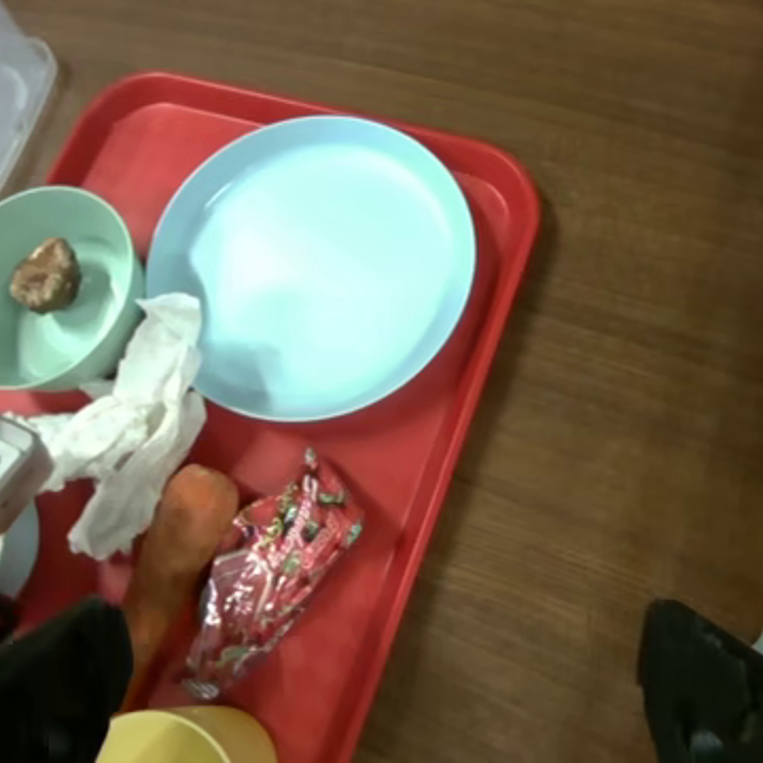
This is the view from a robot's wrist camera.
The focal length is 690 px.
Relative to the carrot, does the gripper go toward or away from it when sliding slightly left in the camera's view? toward
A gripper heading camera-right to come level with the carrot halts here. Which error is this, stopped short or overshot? overshot
